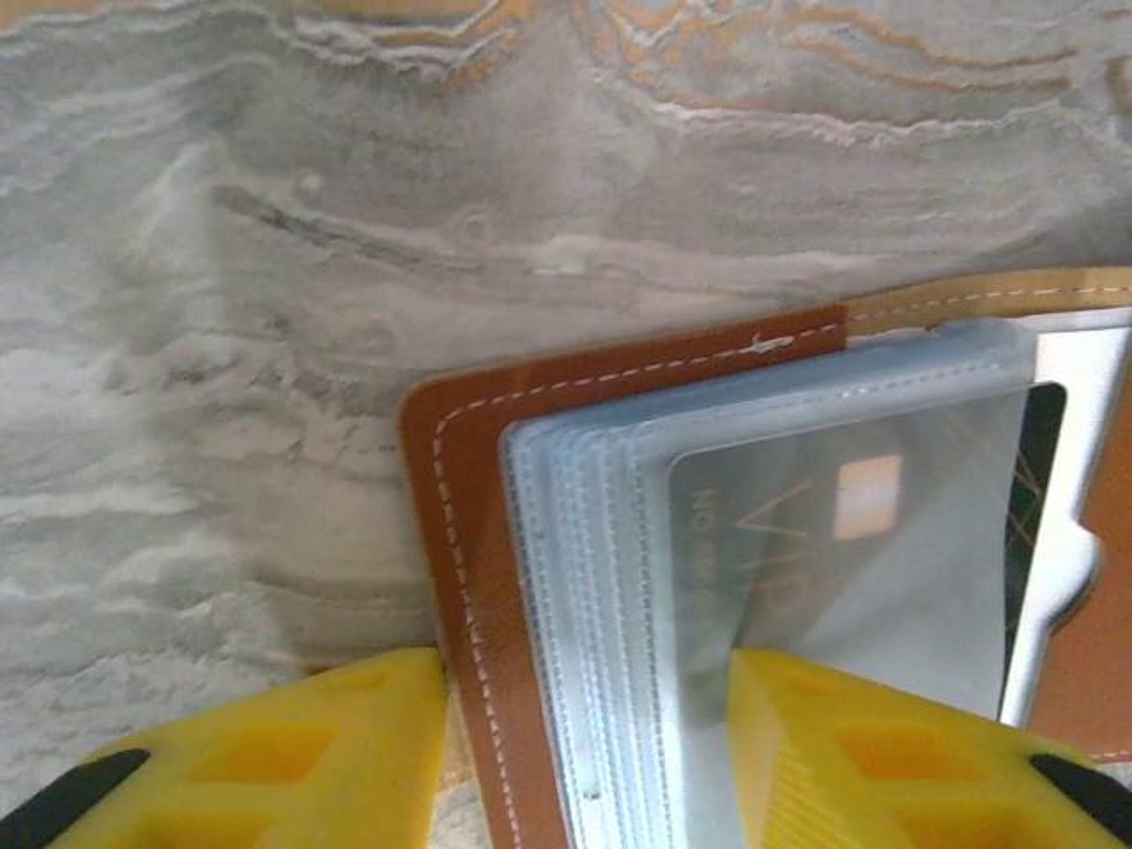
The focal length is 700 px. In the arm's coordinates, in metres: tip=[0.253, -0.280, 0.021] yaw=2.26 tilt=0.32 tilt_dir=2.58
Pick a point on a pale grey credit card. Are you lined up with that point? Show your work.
Pale grey credit card: pixel (851, 547)
Where the gripper would land: (582, 683)
Error right in the image ≈ 0.035 m
Error up in the image ≈ 0.019 m
Image right, in the arm's axes = (cos(yaw), sin(yaw)) = (cos(2.26), sin(2.26)) = (-0.636, 0.772)
Image up, in the arm's axes = (-sin(yaw), cos(yaw)) = (-0.772, -0.636)
Move = error right × image right + error up × image up = 0.035 × (-0.636, 0.772) + 0.019 × (-0.772, -0.636) = (-0.037, 0.015) m
New position = tip + move = (0.253, -0.280) + (-0.037, 0.015) = (0.216, -0.265) m
Length of the move = √((-0.037)² + 0.015²) = 0.040 m
Lined up (within 0.02 m)? 0.040 ≥ 0.02, so no
